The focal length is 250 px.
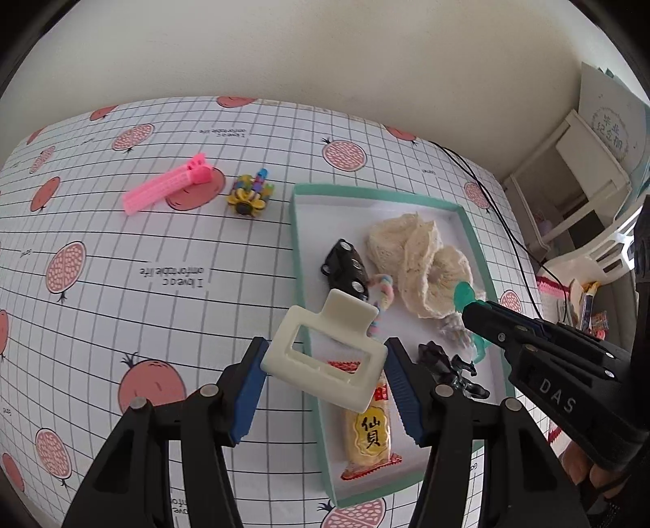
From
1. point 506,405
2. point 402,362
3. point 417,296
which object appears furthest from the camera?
point 417,296

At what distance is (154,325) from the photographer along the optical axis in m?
0.19

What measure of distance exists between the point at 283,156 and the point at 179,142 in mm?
161

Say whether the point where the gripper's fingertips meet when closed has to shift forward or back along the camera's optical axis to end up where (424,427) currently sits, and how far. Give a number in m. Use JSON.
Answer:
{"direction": "back", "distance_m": 0.067}

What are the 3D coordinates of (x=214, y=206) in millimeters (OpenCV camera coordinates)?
(-121, -82, 250)

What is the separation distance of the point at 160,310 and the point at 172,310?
0.044 feet

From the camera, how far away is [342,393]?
0.10 meters

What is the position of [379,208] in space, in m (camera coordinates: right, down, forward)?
(0.073, -0.092, 0.309)

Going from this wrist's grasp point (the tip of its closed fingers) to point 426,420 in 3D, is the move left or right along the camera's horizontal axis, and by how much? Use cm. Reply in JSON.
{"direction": "right", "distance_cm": 3.3}

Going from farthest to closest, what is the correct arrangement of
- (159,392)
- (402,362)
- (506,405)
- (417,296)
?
(417,296) → (159,392) → (402,362) → (506,405)

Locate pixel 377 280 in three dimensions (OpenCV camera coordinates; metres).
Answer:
(0.055, 0.001, 0.249)

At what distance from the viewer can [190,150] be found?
27.3 centimetres

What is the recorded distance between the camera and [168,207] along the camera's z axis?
240 mm

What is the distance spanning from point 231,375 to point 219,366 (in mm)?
120

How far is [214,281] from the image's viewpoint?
216mm

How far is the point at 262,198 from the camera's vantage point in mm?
256

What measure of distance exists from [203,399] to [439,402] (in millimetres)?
78

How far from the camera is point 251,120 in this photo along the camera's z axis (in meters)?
0.33

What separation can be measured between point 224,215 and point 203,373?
162mm

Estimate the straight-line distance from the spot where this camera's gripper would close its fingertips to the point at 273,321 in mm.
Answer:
94

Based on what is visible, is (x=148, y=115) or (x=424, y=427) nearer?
(x=424, y=427)

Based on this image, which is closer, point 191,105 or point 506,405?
point 506,405

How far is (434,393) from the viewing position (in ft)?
0.24

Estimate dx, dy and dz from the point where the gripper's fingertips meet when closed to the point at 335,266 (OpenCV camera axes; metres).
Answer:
(0.013, -0.048, 0.117)

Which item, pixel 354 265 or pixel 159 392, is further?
pixel 354 265

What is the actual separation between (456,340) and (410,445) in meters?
0.13

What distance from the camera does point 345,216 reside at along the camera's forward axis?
0.949 feet
